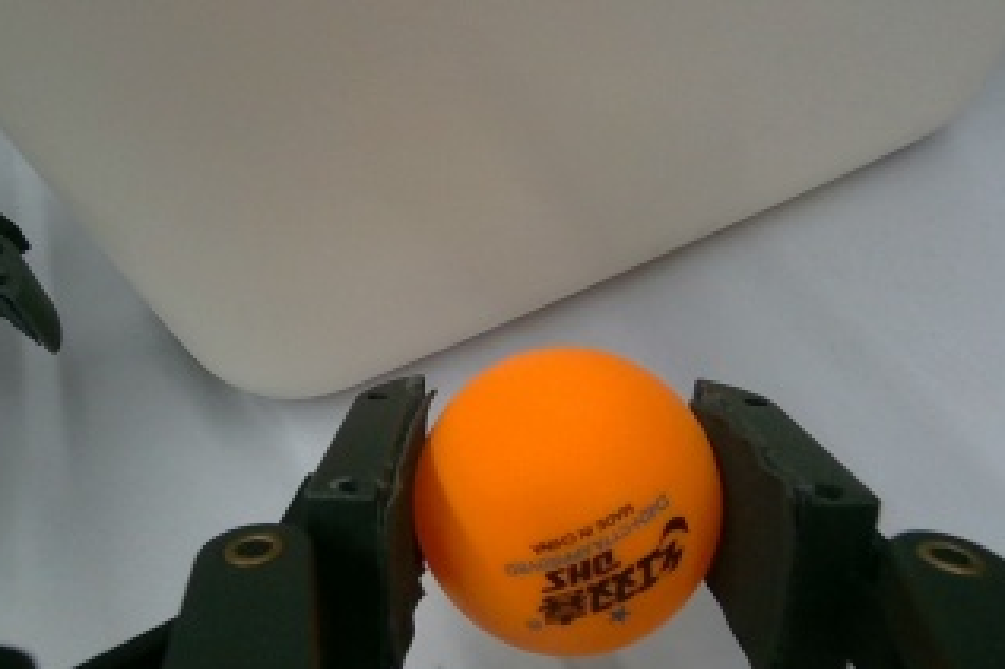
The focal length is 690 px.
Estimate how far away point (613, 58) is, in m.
0.132
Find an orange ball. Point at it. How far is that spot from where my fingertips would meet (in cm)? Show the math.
Where the fingertips would meet: at (544, 420), depth ≈ 11.2 cm
Orange ball: at (569, 477), depth ≈ 6.5 cm
Forward = object depth - fingertip depth = 6.5 - 11.2 = -4.7 cm
Right of the fingertips ≈ -0.1 cm
Down from the fingertips ≈ 0.3 cm
Straight-line distance = sqrt(forward^2 + right^2 + down^2) = sqrt((-4.7)^2 + (-0.1)^2 + 0.3^2) = 4.7 cm
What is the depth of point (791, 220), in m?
0.203
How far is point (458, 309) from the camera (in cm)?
16.8
